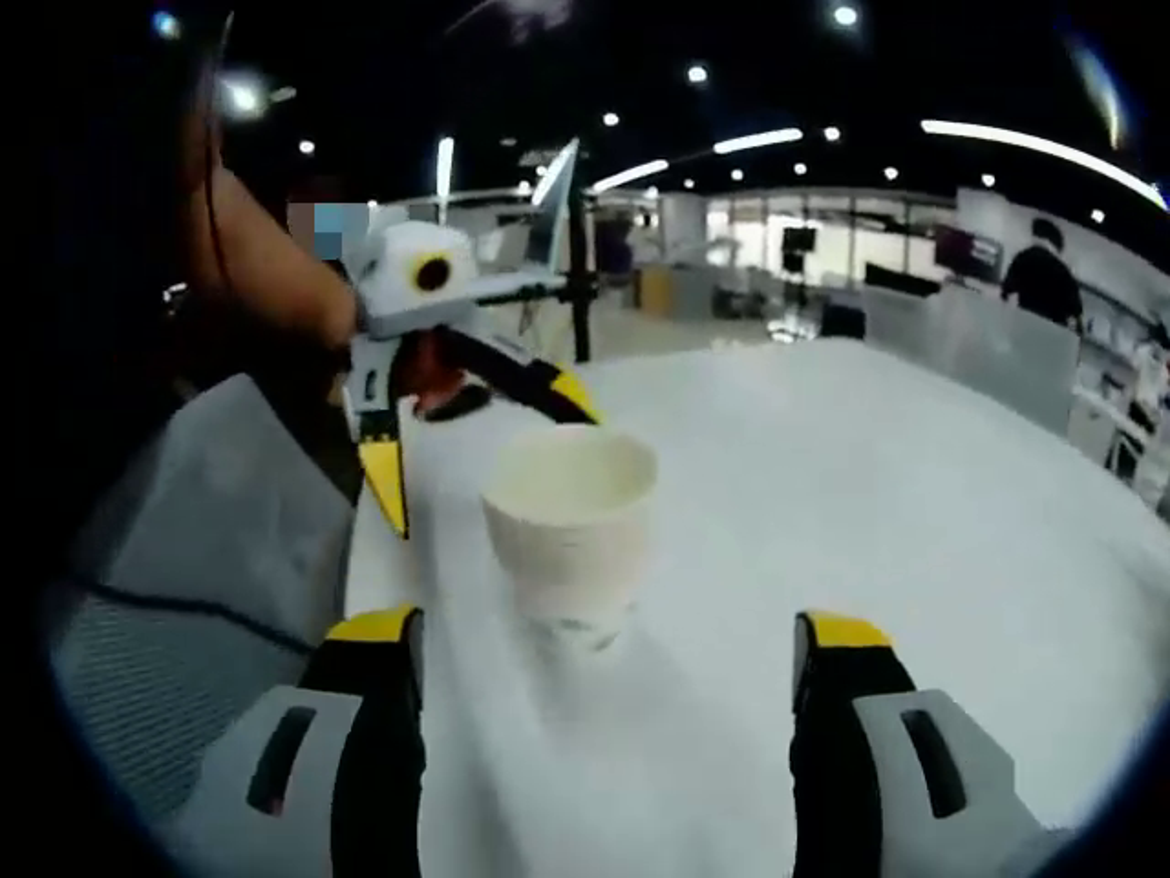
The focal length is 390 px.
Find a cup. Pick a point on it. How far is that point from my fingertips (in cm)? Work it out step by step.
Where the fingertips would meet: pixel (637, 602), depth ≈ 12.8 cm
Cup: pixel (571, 485), depth ≈ 17.1 cm
Ahead = object depth - fingertip depth = 17.1 - 12.8 = 4.3 cm
Right of the fingertips ≈ -2.6 cm
Down from the fingertips ≈ -3.7 cm
Distance = √(ahead² + right² + down²) = √(4.3² + (-2.6)² + (-3.7)²) = 6.2 cm
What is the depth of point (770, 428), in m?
0.439
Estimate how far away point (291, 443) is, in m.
0.262
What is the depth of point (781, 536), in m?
0.271
